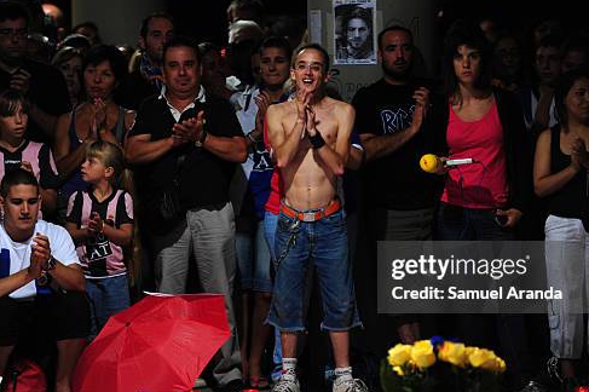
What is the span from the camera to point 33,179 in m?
14.2

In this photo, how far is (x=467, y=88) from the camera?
15.0 m

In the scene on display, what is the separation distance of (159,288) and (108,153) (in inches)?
34.5

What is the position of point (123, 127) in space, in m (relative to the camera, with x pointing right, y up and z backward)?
(-1.02, 0.41, -15.56)

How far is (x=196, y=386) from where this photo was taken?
15.5m

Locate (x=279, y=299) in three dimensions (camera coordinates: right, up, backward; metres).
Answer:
(-0.08, -0.59, -14.79)

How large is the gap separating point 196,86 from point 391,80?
3.78 feet

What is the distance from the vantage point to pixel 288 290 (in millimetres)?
14770

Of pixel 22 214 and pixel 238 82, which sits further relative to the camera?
pixel 238 82

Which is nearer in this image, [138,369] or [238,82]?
[138,369]

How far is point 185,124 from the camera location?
14725 mm

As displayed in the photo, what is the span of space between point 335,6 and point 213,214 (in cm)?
184

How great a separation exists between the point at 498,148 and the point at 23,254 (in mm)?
2799

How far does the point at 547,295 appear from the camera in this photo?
14967 millimetres

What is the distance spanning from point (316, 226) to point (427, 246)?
2.74 ft

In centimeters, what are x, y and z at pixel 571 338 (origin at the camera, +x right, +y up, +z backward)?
(156, -80, -1468)

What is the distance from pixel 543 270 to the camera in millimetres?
15100

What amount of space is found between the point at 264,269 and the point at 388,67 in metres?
1.39

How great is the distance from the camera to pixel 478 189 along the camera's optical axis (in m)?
14.9

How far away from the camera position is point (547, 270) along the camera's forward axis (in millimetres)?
14870
